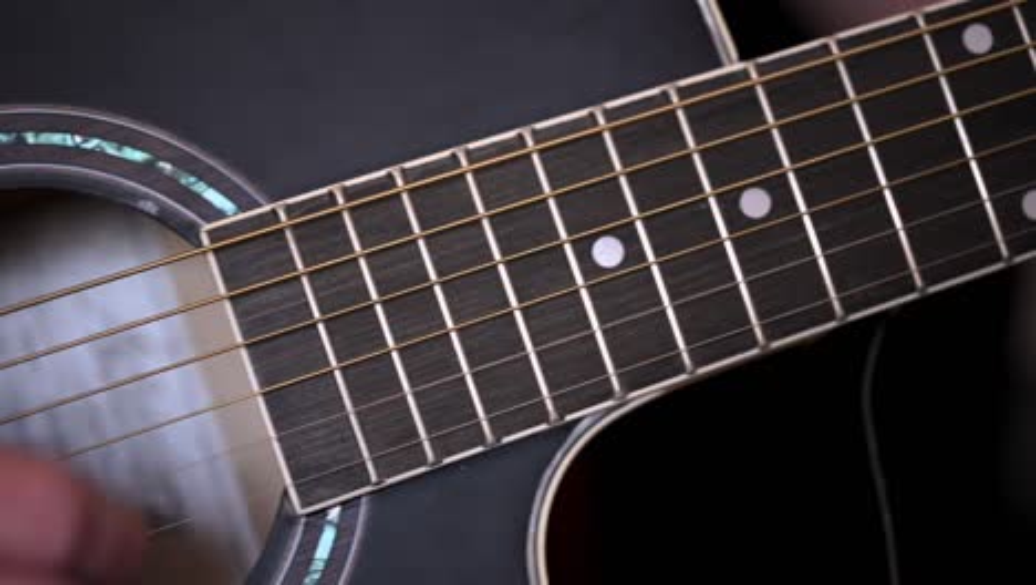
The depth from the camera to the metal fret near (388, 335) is 33.4 cm.
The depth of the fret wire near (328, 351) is 33.3 cm.
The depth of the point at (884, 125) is 34.2 cm.
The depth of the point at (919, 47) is 34.4 cm.
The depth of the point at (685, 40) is 34.6 cm.
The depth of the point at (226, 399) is 35.3 cm.
